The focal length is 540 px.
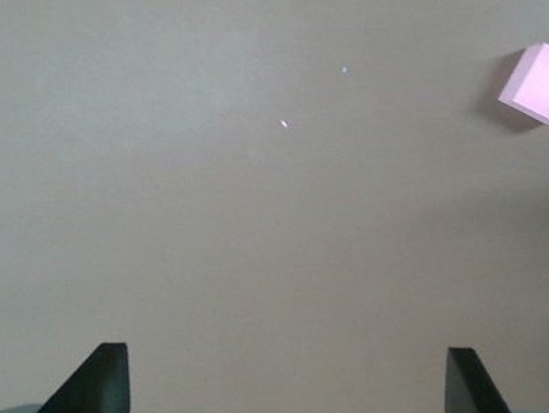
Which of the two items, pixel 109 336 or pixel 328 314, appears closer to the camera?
pixel 328 314

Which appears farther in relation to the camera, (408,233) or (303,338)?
(303,338)

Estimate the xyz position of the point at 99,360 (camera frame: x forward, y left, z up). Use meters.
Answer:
(0.146, 0.045, -0.039)

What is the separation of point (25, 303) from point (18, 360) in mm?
78

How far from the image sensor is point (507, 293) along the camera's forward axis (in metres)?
0.603

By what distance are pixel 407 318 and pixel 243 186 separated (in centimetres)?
24.5

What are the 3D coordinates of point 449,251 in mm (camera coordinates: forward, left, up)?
(604, -199, -51)

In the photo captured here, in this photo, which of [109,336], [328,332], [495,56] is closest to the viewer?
[495,56]

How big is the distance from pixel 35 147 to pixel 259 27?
301 millimetres

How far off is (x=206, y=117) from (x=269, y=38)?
0.114 metres

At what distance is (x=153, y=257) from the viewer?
0.661 metres

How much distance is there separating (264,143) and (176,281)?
0.198 m

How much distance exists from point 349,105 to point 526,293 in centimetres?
29.5

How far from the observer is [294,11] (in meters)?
0.577

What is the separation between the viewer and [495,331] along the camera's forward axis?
2.016ft

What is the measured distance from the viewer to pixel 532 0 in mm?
535

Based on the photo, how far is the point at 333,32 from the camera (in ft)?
1.886

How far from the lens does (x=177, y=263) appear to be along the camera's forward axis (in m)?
0.658

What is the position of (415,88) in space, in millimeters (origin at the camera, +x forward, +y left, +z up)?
(573, -155, 129)

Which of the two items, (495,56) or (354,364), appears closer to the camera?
(495,56)

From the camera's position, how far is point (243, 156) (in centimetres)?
61.9

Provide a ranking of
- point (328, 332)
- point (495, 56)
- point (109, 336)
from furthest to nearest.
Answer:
point (109, 336) → point (328, 332) → point (495, 56)

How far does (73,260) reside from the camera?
26.70 inches
